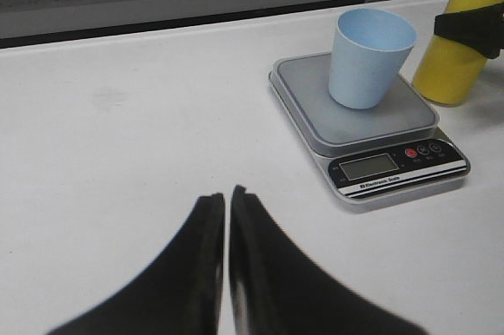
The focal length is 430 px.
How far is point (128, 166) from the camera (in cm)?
42.8
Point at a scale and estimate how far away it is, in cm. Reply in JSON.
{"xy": [372, 133], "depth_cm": 42.6}
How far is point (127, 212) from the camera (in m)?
0.39
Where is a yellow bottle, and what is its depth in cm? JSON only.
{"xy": [450, 71], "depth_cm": 48.0}
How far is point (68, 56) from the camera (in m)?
0.55
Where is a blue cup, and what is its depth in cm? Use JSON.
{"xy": [368, 58], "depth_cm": 38.9}
